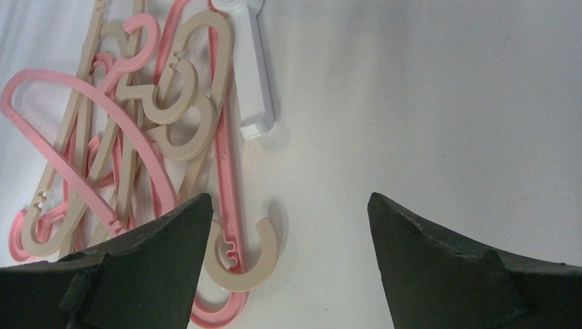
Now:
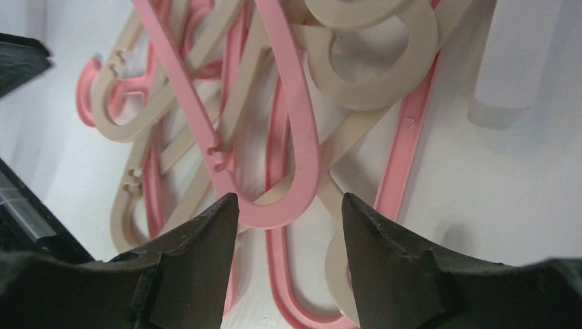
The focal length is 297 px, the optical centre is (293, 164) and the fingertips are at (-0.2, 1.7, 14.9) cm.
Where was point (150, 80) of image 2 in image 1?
[67, 204]
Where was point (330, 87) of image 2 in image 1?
[172, 154]
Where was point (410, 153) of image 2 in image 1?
[229, 173]
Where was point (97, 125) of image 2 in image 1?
[29, 255]
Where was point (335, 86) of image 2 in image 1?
[174, 152]
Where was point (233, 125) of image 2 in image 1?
[125, 201]
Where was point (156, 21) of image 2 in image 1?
[65, 163]
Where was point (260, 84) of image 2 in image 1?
[142, 175]
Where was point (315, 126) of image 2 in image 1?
[169, 181]
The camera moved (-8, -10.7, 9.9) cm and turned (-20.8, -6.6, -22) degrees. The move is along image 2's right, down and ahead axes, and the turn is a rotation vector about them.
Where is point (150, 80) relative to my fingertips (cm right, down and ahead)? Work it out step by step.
Match in image 1: (67, 204)
Lens distortion: small
Corrected for the turn = (67, 204) rotated by (20.8, 6.6, 22) degrees = (125, 17)
Disparity in y = 17 − 80 = -63 px
Pixels from centre = 17 − 164 = -147 px
Depth = (focal length × move down − pixels from centre × move ahead) / disparity = (297 × (-10.7) − (-147) × 9.9) / (-63) = (-3177.9 − (-1455.3)) / (-63) = -1722.6 / (-63) = 27.3 cm
Right of the camera ≈ -13.3 cm
Down from the camera ≈ -7.8 cm
From the fingertips = (right, down, depth) − fingertips = (-13.3, -7.8, 27.3) − (-0.2, 1.7, 14.9) = (-13.1, -9.5, 12.4) cm
Between the fingers? no
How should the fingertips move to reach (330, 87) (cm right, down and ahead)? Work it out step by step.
Match in image 1: (172, 154)
Lens distortion: small
Corrected for the turn = (172, 154) rotated by (20.8, 6.6, 22) degrees = (234, 2)
Disparity in x = 234 − 330 = -96 px
Pixels from centre = 234 − 293 = -59 px
Depth = (focal length × move right − pixels from centre × move ahead) / disparity = (297 × (-8) − (-59) × 9.9) / (-96) = (-2376 − (-584.1)) / (-96) = -1791.9 / (-96) = 18.7 cm
Right of the camera = (x − centre x) × depth / focal length = (330 − 293) × 18.7 / 297 = 2.3 cm
Down from the camera = (y − centre y) × depth / focal length = (87 − 164) × 18.7 / 297 = -4.8 cm
From the fingertips = (right, down, depth) − fingertips = (2.3, -4.8, 18.7) − (-0.2, 1.7, 14.9) = (2.5, -6.5, 3.8) cm
Between the fingers? no
